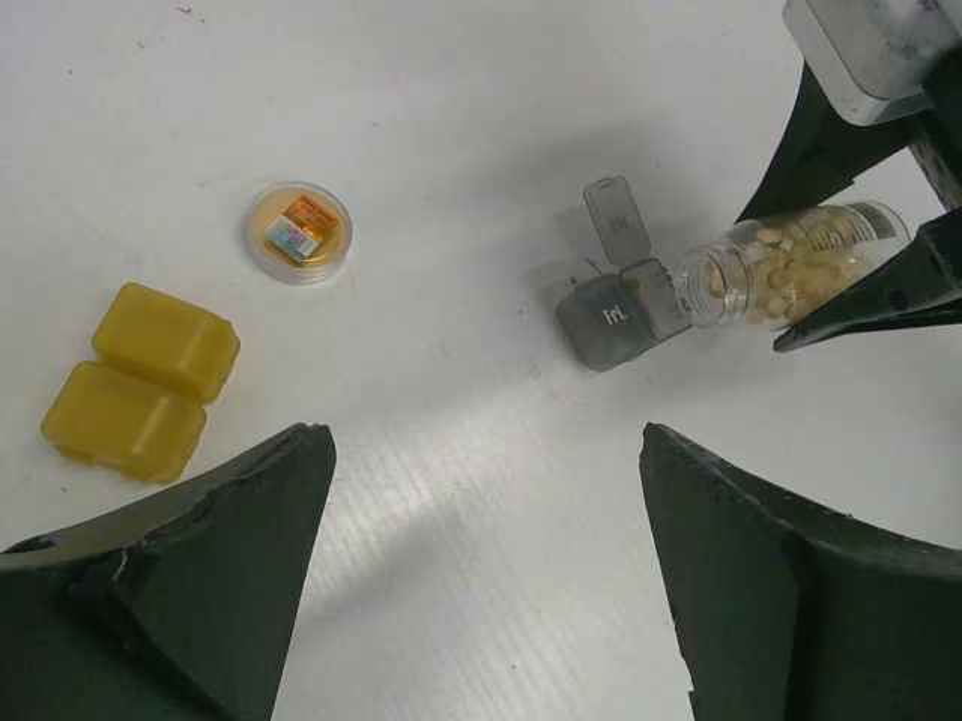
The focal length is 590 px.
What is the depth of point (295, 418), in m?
0.220
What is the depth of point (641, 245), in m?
0.279
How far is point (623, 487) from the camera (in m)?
0.262
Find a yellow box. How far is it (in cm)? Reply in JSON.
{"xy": [117, 421], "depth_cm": 17.7}
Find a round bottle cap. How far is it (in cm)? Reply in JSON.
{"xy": [298, 226], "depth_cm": 22.7}
